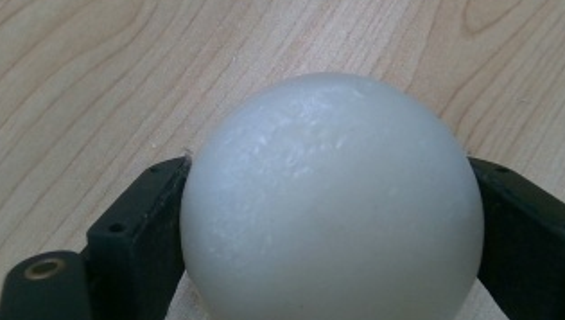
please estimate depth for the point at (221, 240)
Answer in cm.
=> About 7.4 centimetres.
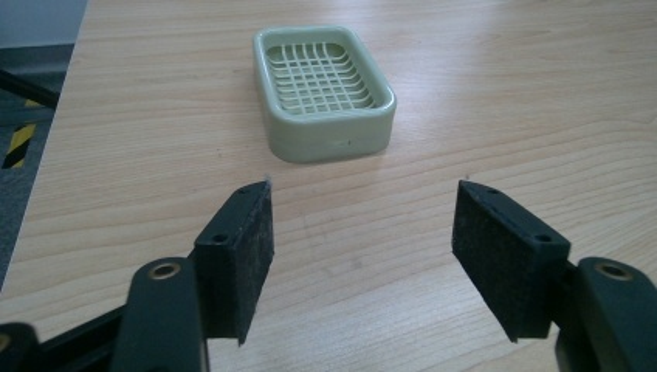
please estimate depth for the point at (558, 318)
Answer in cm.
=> About 6.9 centimetres.
